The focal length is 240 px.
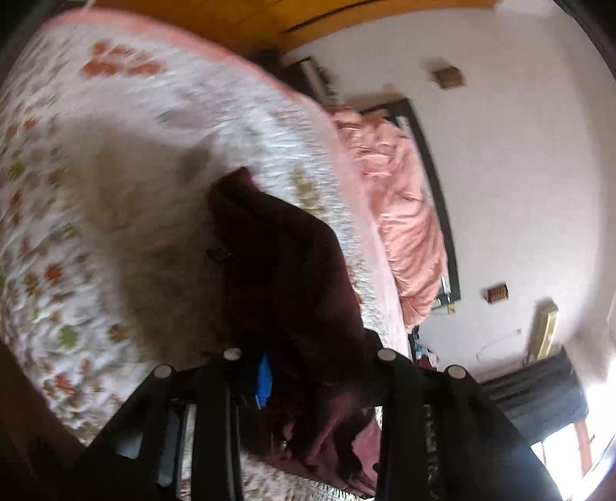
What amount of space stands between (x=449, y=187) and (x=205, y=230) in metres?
2.07

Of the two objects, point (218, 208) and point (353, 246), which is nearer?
point (218, 208)

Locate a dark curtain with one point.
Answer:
[539, 389]

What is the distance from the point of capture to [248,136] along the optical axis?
0.26 metres

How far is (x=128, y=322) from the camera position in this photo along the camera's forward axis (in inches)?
3.74

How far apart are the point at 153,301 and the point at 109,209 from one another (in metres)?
0.06

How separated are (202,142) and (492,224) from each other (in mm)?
2345

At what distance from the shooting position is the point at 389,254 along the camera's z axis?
141.1 centimetres

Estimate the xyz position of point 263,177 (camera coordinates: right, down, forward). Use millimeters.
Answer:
(-55, -91, 272)

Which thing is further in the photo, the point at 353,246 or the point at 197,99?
the point at 353,246

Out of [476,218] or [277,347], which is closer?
[277,347]

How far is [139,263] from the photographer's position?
11.0 cm

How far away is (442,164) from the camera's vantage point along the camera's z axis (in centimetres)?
166.0

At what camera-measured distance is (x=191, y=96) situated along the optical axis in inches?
6.92

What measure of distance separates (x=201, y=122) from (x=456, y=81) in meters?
2.16

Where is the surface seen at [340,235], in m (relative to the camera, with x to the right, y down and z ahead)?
(0.066, -0.038, 0.506)

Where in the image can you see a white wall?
(519, 173)

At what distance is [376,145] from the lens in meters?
1.16

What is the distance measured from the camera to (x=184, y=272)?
0.458 ft

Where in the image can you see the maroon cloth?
(292, 278)
